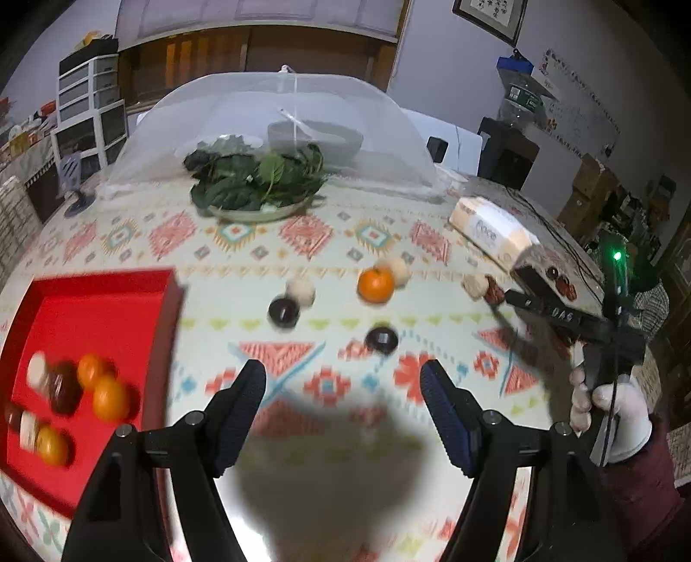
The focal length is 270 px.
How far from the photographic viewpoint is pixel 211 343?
207 mm

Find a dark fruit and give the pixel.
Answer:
[64,391]

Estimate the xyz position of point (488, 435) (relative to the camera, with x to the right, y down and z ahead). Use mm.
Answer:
(45, 44, 64)

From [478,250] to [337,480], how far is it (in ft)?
1.28

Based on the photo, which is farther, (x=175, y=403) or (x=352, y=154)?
(x=352, y=154)

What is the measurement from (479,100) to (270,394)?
1825 millimetres

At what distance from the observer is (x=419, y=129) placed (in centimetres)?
82.4

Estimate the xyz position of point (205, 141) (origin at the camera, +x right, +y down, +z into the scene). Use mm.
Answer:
(-293, -322, 441)

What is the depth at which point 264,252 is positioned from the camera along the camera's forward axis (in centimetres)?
29.8

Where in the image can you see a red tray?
[99,303]

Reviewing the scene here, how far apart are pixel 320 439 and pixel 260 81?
589mm

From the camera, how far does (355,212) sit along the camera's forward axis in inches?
15.48

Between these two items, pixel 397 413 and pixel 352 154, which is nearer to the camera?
pixel 397 413

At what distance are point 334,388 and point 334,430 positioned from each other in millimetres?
36

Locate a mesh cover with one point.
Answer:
(277, 126)

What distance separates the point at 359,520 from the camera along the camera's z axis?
13.2cm

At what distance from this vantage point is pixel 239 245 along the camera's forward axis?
298 millimetres

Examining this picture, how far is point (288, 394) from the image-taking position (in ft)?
0.63

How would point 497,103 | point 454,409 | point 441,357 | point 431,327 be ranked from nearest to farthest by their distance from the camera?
point 454,409, point 441,357, point 431,327, point 497,103

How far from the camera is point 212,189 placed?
27.8cm
